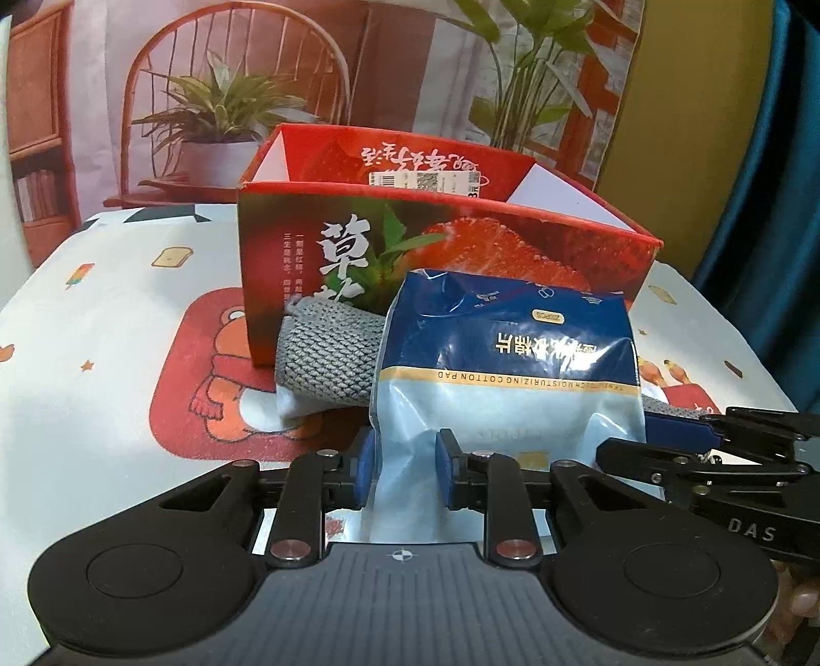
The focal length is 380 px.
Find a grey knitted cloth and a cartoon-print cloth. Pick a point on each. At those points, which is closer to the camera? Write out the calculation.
Grey knitted cloth: pixel (328, 358), depth: about 18.6 cm
Cartoon-print cloth: pixel (103, 333), depth: about 25.1 cm
Depths: 18.6 < 25.1
Answer: grey knitted cloth
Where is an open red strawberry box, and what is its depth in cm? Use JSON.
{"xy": [461, 230], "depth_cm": 21.5}
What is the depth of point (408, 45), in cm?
49.7
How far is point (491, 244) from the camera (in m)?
0.225
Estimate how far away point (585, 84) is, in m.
0.556
